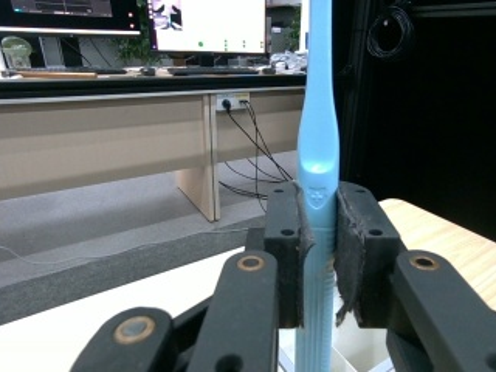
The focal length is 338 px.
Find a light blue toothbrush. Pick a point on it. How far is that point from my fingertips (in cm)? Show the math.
Where the fingertips would meet: pixel (318, 208), depth ≈ 11.4 cm
Light blue toothbrush: pixel (318, 117), depth ≈ 9.5 cm
Forward = object depth − fingertip depth = 9.5 − 11.4 = -1.9 cm
Right of the fingertips ≈ -0.2 cm
Down from the fingertips ≈ -2.7 cm
Distance = √(forward² + right² + down²) = √((-1.9)² + (-0.2)² + (-2.7)²) = 3.3 cm
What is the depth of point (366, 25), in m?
1.28
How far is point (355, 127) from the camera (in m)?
1.41
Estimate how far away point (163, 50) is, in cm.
172.2
